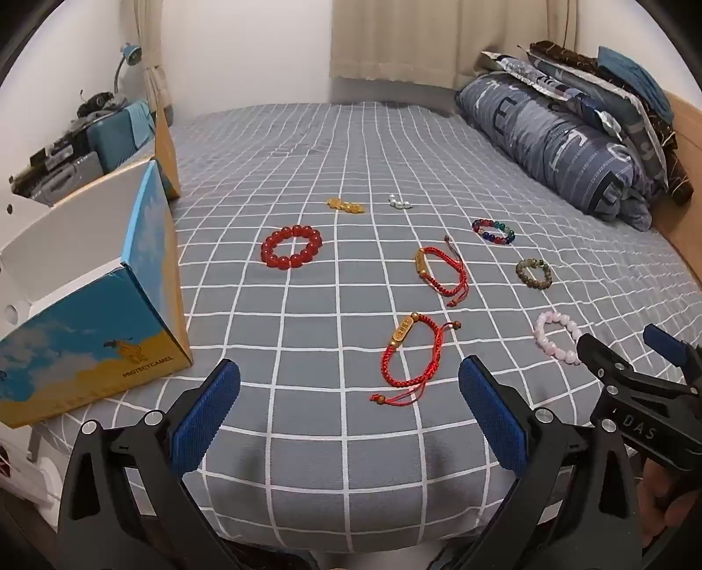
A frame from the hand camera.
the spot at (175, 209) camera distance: 38.8 cm
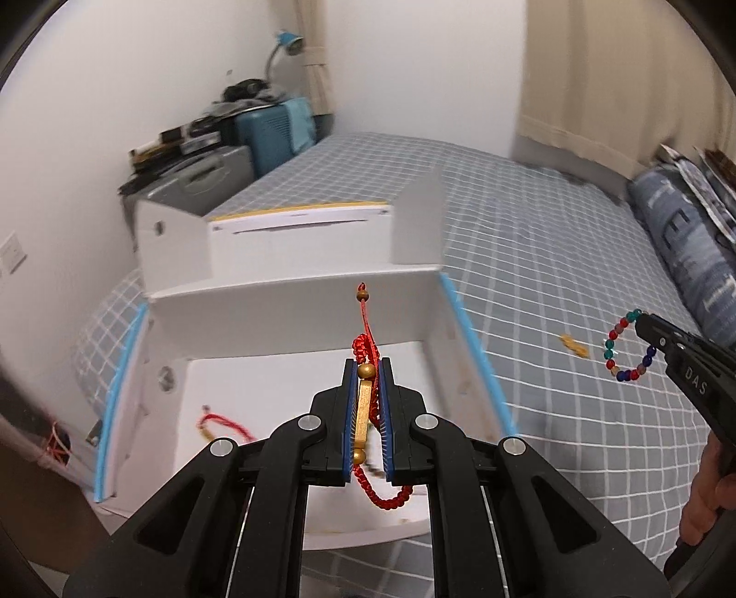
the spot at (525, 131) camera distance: 79.3 cm
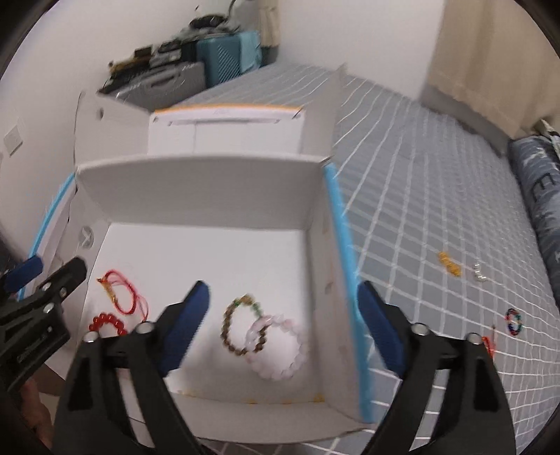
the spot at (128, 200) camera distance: 23.4 cm
